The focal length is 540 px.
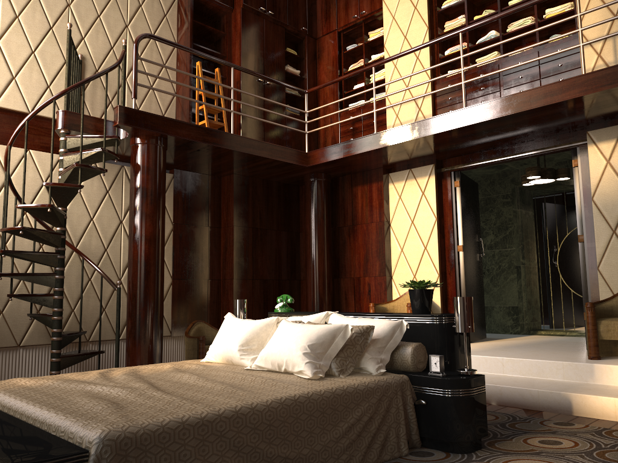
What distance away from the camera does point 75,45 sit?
5.27m

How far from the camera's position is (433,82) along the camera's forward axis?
5.79 metres

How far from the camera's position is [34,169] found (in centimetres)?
489

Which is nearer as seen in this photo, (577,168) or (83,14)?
(577,168)

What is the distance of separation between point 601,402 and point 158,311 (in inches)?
133

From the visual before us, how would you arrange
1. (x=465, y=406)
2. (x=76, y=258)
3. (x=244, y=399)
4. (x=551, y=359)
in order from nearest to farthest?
(x=244, y=399) → (x=465, y=406) → (x=551, y=359) → (x=76, y=258)

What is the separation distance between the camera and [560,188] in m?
6.57

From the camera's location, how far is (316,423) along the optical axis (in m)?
2.21

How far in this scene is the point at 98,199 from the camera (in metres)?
5.28

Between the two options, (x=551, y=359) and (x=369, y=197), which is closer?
(x=551, y=359)

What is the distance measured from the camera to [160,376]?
272 cm

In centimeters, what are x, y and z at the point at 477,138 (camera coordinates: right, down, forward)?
(156, -86, 496)

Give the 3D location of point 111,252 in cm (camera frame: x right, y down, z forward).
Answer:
(-197, 21, 533)

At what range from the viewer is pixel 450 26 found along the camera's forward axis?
583 centimetres

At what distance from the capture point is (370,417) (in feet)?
7.99

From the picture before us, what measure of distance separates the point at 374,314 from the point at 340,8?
16.2 feet

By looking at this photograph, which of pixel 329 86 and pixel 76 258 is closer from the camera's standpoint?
pixel 76 258

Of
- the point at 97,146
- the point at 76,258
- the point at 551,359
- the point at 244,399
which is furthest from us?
the point at 76,258

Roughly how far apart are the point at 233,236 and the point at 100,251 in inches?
58.0

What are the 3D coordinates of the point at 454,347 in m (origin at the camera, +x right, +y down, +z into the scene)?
(0.80, 0.64, 2.95)

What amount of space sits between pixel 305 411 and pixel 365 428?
395 mm

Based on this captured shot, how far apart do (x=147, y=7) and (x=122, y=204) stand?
2.23 metres

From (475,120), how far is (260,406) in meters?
3.36
